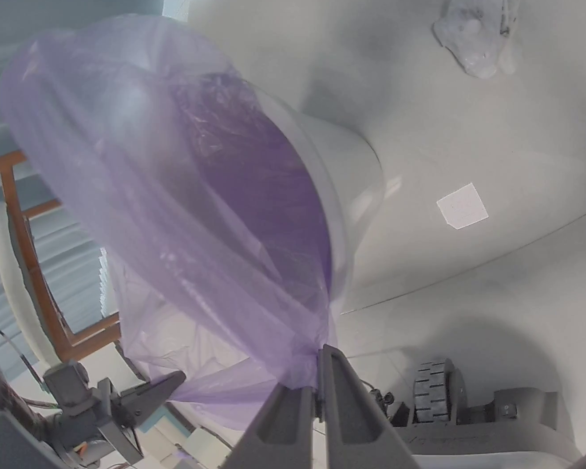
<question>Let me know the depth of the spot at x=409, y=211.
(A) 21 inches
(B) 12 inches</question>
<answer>B</answer>
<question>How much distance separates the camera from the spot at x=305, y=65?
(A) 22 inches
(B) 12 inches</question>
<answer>B</answer>
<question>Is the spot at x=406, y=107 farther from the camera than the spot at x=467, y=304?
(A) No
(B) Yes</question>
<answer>A</answer>
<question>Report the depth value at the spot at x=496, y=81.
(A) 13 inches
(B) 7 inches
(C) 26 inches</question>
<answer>B</answer>
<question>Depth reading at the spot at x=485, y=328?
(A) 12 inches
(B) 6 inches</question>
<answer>A</answer>
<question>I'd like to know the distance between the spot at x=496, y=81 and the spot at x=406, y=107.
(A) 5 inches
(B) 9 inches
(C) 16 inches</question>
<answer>A</answer>
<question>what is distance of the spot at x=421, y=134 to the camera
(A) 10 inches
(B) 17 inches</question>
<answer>A</answer>
